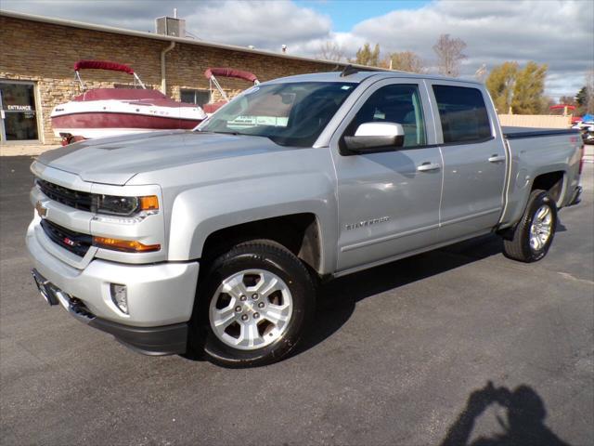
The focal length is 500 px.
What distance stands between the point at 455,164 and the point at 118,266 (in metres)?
2.84

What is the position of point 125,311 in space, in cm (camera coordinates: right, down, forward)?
(-91, 47, 269)

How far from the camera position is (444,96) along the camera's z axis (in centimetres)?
439

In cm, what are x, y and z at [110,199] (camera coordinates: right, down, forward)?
(-99, -13, 268)

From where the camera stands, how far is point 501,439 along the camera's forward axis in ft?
8.46

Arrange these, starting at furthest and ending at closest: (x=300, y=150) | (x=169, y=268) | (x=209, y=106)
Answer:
(x=209, y=106)
(x=300, y=150)
(x=169, y=268)

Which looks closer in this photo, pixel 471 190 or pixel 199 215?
pixel 199 215

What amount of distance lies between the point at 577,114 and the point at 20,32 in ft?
258

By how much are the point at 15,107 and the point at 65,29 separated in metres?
2.99

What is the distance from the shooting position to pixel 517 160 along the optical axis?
16.1 ft

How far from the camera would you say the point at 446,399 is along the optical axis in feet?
9.60

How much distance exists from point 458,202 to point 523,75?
51.3m

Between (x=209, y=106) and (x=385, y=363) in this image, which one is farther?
(x=209, y=106)

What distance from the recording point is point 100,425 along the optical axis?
265 centimetres

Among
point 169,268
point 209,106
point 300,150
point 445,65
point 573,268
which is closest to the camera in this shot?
point 169,268

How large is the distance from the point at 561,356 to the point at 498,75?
2061 inches

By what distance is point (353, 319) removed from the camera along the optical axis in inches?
159

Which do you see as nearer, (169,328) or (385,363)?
(169,328)

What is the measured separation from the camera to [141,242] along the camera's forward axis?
2615mm

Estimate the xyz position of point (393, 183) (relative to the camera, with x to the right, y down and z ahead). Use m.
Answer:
(0.70, -0.29, 3.70)

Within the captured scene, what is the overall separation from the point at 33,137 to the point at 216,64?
25.6 feet

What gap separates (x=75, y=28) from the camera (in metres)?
16.4

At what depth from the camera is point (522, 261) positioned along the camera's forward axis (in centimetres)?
566
